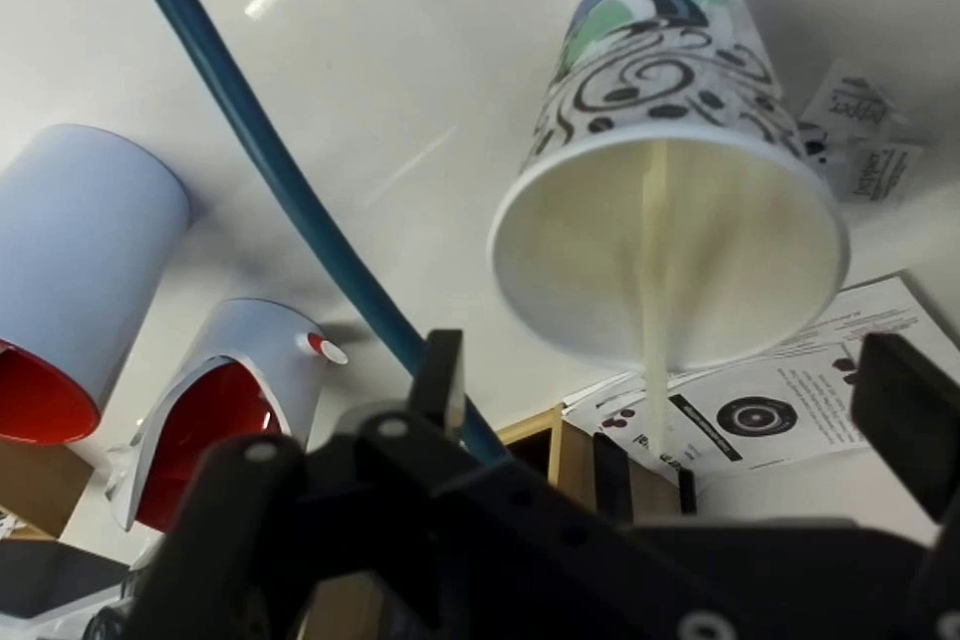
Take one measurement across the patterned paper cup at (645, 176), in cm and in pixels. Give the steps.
True size: about 7.8 cm
Edge pixels: (489, 246), (788, 113)
Size in pixels = sqrt((788 - 489)^2 + (246 - 113)^2) = 327 px
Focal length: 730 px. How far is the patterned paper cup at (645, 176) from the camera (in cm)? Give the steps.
Depth = focal length * true size / size in pixels = 730 * 7.8 / 327 = 17.4 cm
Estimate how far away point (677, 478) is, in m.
0.489
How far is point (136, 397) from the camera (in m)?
0.511
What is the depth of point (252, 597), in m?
0.083
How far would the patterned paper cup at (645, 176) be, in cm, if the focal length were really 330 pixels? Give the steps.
Depth = focal length * true size / size in pixels = 330 * 7.8 / 327 = 7.9 cm
